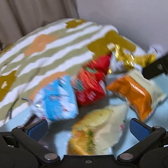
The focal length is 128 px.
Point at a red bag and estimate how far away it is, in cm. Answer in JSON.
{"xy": [91, 81], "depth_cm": 22.7}
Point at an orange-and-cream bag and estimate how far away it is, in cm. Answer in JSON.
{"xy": [137, 95], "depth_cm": 22.5}
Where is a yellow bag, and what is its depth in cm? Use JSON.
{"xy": [96, 131], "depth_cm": 17.1}
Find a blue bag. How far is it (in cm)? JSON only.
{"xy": [57, 100], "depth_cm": 20.7}
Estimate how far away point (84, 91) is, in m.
0.228
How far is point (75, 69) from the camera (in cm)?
63.3
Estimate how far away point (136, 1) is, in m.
0.653
